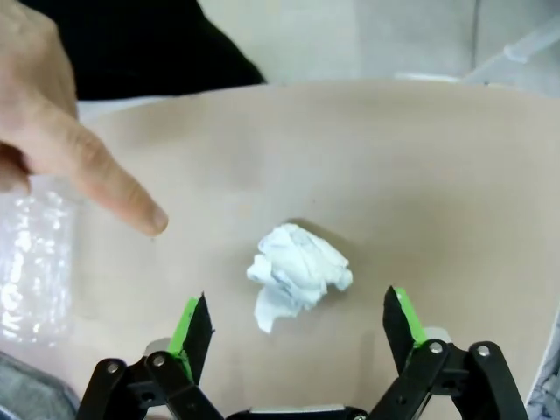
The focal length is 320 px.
Input: Which sits closer to the camera, the crumpled white paper ball at pixel column 298, row 276 or the spot at pixel column 189, row 322, in this frame?
Output: the spot at pixel column 189, row 322
Input: Depth of the spot at pixel column 138, row 128 from the viewer? [mm]
Output: 205 mm
Input: how about the spot at pixel column 363, row 31, is it farther than 530 mm from the camera
Output: yes
Input: Given the spot at pixel column 481, row 220 and the spot at pixel column 533, row 73, return the one closer to the camera.
Output: the spot at pixel column 481, row 220
Input: For this image, determine the depth of the spot at pixel column 172, row 206. [mm]
Output: 208 mm
Input: The spot at pixel column 498, row 205 and the spot at pixel column 138, row 128: distance? [mm]
Output: 245 mm
Input: How far away from the viewer does the spot at pixel column 498, row 205 sit? [mm]
Output: 167 mm
